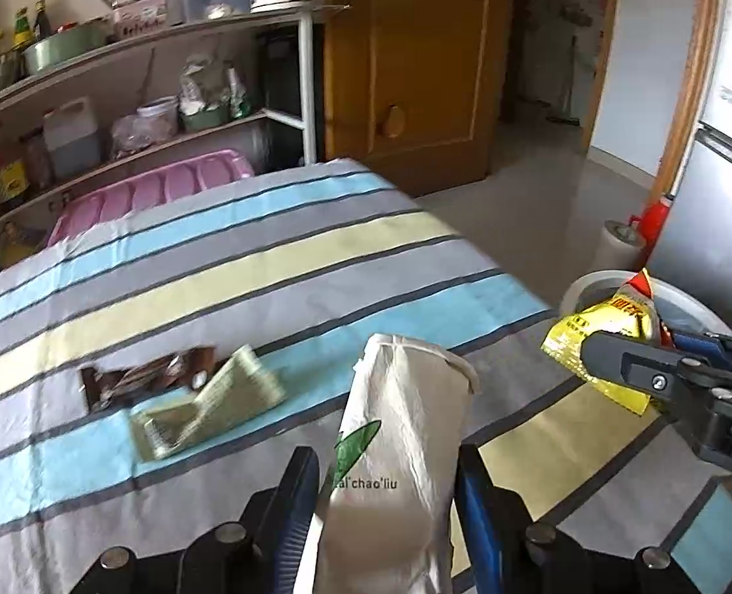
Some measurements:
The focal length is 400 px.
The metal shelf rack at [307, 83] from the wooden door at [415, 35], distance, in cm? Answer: Straight line: 47.0 cm.
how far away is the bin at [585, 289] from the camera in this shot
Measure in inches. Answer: Maybe 13.3 in.
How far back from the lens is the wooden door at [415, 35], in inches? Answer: 43.2 in from the camera.
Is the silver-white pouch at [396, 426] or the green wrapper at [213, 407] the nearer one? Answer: That's the silver-white pouch.
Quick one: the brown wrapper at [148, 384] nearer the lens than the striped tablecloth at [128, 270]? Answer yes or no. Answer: yes
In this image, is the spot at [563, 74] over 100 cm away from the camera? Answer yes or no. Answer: yes
